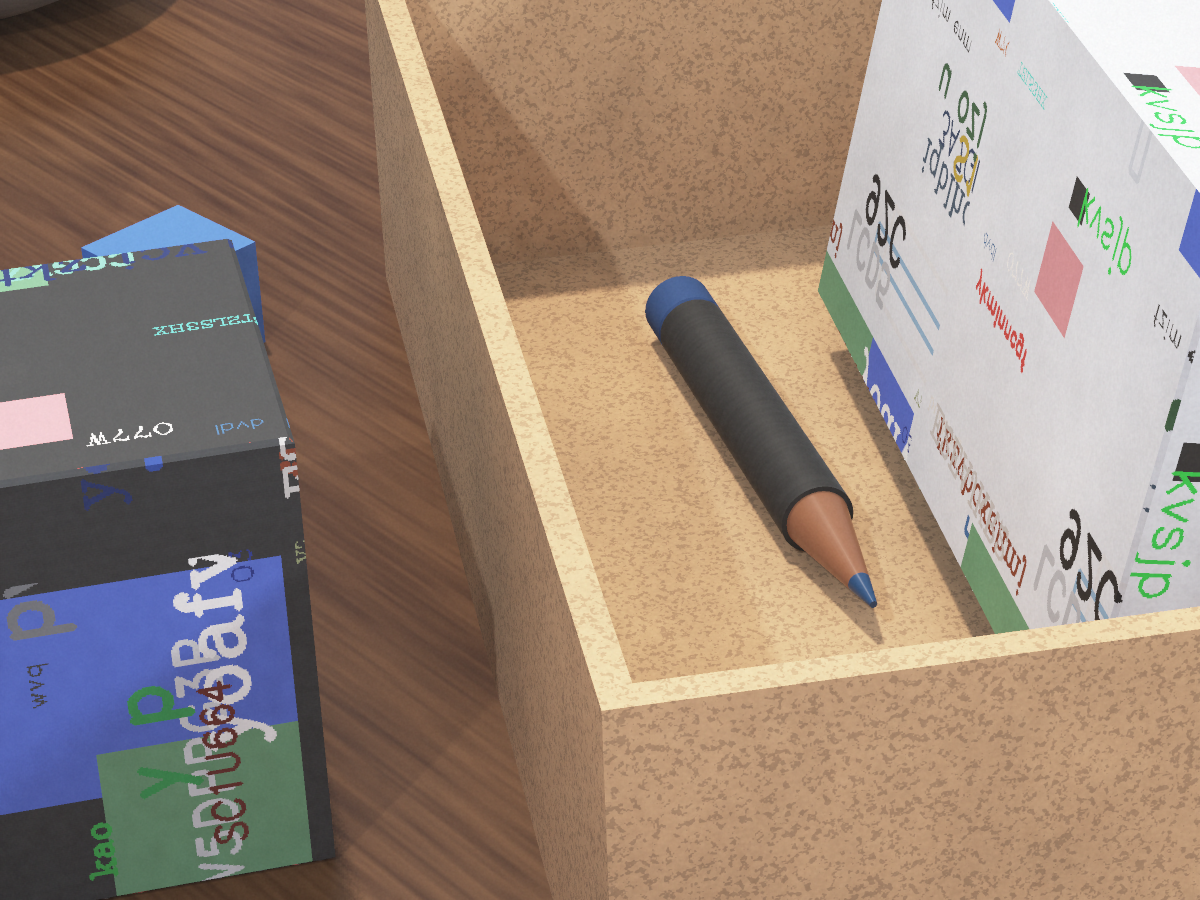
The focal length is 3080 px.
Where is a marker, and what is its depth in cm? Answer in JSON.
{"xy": [759, 430], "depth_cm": 56.0}
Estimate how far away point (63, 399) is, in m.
0.454
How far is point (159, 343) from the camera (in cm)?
46.8
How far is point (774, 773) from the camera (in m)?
0.400
